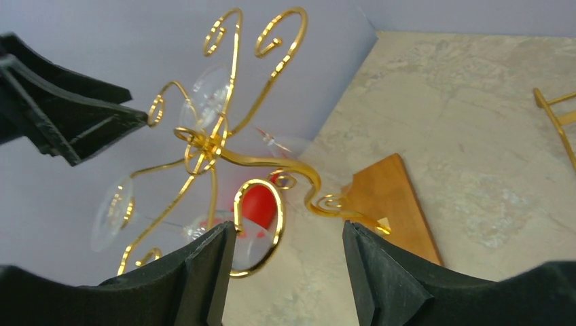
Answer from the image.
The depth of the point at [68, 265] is 0.498 m.
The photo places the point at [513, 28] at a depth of 0.426 m.
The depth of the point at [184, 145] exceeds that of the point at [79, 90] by 0.197 m.
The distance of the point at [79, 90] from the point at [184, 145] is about 0.209 m.
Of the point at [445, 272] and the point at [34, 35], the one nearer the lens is the point at [445, 272].
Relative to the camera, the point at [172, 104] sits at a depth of 0.493 m.
